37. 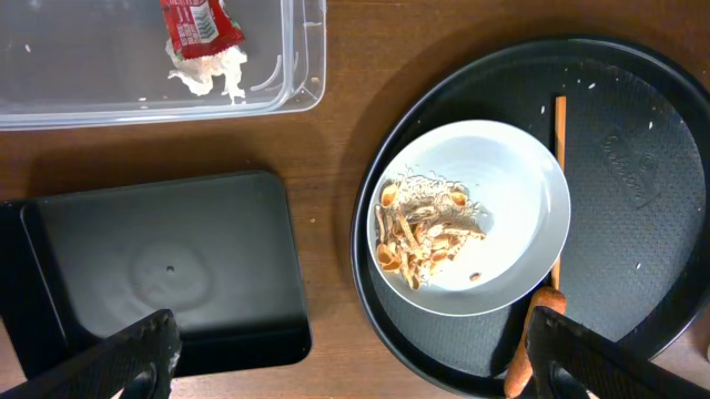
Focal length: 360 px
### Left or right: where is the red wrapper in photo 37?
left

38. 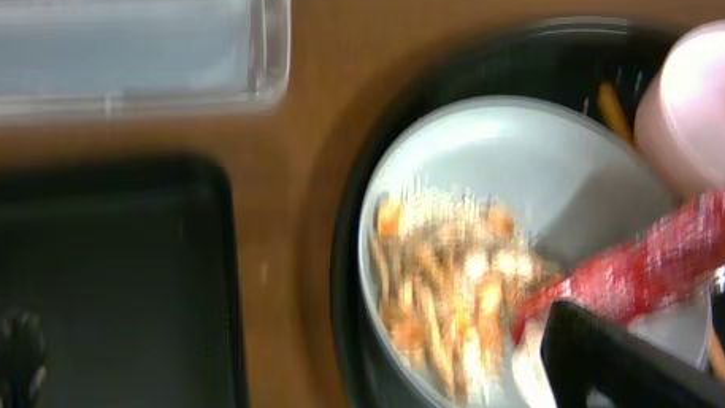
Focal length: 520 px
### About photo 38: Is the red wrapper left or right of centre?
right

